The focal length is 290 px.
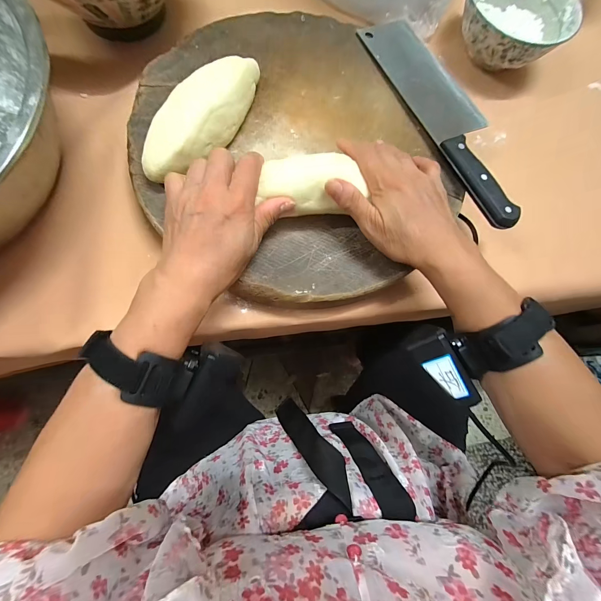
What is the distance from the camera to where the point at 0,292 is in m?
0.28

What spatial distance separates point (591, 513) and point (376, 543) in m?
0.14

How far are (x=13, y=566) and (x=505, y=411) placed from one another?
1.084 feet

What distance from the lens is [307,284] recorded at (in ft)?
0.88

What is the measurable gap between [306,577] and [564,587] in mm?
131

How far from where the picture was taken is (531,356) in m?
0.21

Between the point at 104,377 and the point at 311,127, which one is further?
the point at 311,127

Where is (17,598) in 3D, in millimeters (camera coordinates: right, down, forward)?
(-133, 141, 136)

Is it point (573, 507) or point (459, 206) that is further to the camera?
point (459, 206)

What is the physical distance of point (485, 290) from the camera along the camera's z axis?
22.5 cm

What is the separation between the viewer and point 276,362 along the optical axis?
0.98 m

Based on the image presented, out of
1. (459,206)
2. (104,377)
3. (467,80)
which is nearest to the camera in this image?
(104,377)

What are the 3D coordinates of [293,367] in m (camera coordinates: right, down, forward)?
(-0.025, 0.228, 0.979)

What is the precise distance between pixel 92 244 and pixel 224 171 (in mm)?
169

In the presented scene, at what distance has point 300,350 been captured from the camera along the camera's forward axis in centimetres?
98.4

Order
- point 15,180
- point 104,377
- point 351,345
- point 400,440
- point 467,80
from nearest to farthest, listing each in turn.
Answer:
point 104,377, point 15,180, point 400,440, point 467,80, point 351,345

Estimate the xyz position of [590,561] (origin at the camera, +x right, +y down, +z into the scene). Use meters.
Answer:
(0.169, 0.152, 0.168)

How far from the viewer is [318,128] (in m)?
0.31

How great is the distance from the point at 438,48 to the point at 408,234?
0.38 metres

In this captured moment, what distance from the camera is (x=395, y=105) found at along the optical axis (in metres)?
0.33

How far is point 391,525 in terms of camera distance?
20.9cm

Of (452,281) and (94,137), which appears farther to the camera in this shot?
(94,137)

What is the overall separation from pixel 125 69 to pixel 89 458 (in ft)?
1.47
